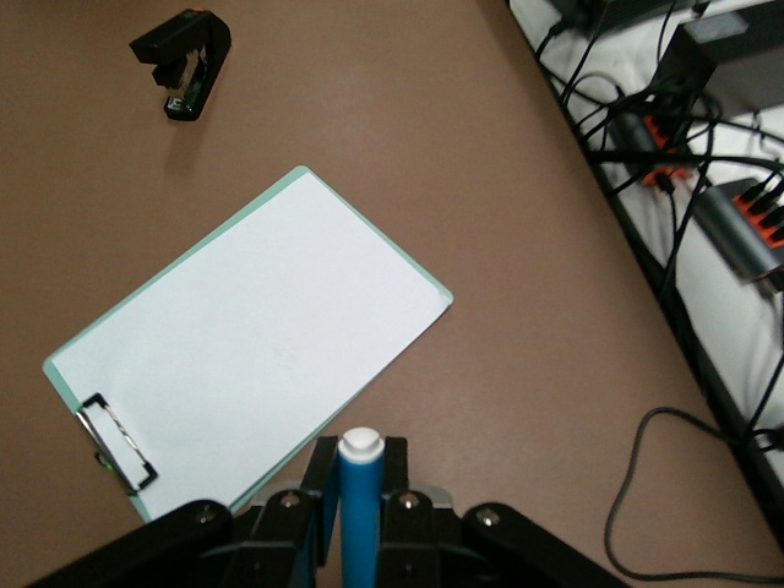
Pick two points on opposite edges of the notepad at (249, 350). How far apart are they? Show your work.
Real size ≈ 30.0 cm
Edge pixels: (112, 456), (390, 242)
Apparent size = √((390 − 112)² + (456 − 242)²) = 351 px
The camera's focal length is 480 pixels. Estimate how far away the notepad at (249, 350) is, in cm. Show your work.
Distance = focal length × real size / apparent size = 480 × 30.0 / 351 = 41.0 cm
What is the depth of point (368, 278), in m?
0.443
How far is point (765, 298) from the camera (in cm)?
42.6
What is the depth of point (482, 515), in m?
0.111
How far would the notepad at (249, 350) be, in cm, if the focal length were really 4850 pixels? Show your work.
Distance = focal length × real size / apparent size = 4850 × 30.0 / 351 = 414.5 cm
